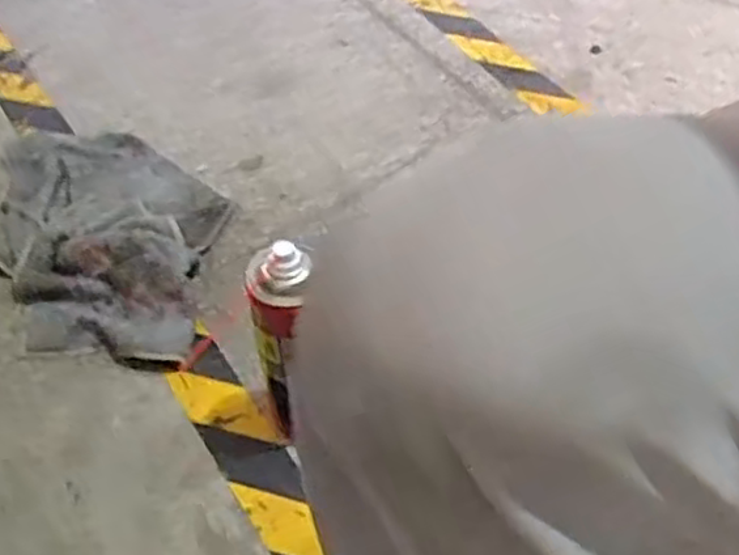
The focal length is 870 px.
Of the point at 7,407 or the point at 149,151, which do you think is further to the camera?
the point at 149,151

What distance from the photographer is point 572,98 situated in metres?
1.117

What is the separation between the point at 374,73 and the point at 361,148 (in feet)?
0.529

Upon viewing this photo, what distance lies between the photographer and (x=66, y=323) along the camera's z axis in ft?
2.828

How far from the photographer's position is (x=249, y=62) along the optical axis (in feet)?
3.797

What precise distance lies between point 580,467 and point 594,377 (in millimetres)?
27

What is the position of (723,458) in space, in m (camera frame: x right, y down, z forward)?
(0.096, 0.049, 0.234)

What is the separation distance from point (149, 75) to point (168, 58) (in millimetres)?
35

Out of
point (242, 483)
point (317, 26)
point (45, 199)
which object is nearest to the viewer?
point (242, 483)

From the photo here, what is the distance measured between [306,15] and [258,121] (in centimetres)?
27.4

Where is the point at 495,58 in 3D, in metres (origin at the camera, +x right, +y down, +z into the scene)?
(0.171, -0.297, 1.178)

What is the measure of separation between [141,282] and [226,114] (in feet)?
0.889

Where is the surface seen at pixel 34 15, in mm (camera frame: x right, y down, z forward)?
(-462, -362, 1205)

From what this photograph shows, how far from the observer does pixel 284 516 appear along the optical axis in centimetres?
74.0

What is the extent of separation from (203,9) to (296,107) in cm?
25.5

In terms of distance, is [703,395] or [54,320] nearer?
[703,395]

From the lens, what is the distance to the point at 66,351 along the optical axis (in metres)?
0.850

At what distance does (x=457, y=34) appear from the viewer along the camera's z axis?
3.993 feet

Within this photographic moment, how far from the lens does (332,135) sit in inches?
41.87

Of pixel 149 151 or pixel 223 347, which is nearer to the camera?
pixel 223 347

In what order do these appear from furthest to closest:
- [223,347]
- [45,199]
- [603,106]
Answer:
[603,106] > [45,199] > [223,347]

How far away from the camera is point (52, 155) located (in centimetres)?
101.2

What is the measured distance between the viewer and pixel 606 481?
0.236 meters
